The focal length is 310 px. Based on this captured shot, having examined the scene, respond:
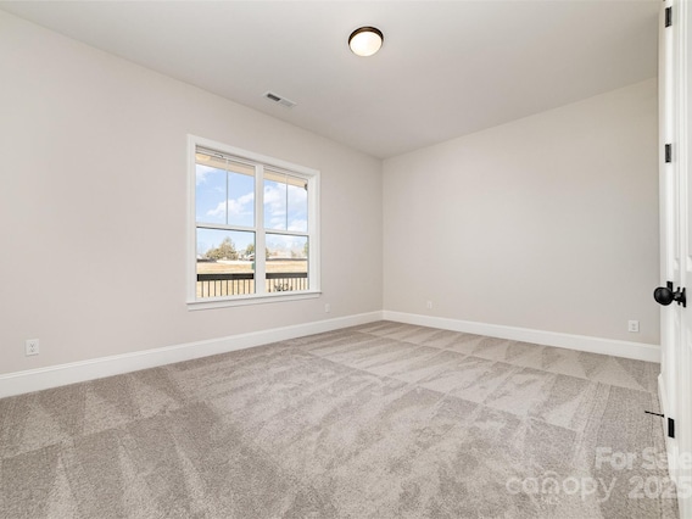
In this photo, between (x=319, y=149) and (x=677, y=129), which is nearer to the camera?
(x=677, y=129)

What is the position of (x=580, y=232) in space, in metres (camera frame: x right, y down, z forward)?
(2.72, -0.32, 3.76)

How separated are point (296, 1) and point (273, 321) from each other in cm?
325

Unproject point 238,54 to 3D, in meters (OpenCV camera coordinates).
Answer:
(-0.99, -1.88, 2.79)

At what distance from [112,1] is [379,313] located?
5.00 m

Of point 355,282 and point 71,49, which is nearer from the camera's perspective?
point 71,49

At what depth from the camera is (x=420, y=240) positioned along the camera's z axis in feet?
17.1

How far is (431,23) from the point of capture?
2.49 meters

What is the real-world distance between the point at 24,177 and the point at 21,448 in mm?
1988

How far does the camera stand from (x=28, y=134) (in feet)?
7.72

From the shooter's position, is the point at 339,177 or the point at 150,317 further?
the point at 339,177

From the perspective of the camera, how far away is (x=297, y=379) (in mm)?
2702

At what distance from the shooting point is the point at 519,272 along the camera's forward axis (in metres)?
4.20

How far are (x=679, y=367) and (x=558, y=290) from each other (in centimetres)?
275

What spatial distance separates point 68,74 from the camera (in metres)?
2.54

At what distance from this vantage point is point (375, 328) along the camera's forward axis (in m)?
4.88

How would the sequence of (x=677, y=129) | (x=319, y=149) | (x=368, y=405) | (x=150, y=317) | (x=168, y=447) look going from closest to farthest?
(x=677, y=129), (x=168, y=447), (x=368, y=405), (x=150, y=317), (x=319, y=149)

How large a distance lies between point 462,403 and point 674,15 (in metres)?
2.38

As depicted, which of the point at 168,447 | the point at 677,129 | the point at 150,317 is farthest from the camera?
the point at 150,317

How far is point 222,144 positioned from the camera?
3.51 m

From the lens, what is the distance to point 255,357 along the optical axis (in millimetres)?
3298

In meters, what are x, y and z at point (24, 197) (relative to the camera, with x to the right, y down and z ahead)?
(-2.54, -0.49, 2.33)

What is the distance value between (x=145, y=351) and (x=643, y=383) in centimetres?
442
